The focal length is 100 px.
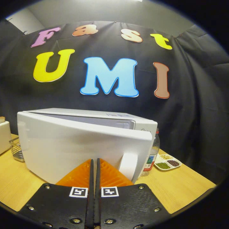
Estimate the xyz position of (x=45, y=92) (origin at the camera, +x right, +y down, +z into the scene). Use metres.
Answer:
(-0.424, -0.165, 0.538)

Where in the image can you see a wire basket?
[17, 149]

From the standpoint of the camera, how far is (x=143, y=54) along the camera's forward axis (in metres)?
0.63

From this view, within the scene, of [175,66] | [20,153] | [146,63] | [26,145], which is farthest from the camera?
[175,66]

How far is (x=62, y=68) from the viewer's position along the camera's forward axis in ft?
1.78

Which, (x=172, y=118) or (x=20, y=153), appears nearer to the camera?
(x=20, y=153)

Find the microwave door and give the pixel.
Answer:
(81,149)

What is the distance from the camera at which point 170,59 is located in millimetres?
669

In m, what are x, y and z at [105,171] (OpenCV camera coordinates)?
(-0.008, 0.076, 0.105)

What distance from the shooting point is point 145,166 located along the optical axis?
1.032ft

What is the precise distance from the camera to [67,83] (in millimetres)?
555

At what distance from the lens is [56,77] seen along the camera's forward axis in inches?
21.23

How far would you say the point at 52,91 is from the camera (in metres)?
0.55

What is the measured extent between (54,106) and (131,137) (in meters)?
0.58

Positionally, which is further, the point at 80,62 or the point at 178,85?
the point at 178,85

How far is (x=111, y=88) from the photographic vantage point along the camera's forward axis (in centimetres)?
58.3

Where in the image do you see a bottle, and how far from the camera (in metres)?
(152, 155), 0.312 metres

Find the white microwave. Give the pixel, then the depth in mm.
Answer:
(141, 125), 258 mm

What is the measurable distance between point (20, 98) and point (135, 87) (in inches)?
30.76

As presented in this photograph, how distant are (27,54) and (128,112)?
0.99m

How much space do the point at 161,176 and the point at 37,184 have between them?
17.40 inches
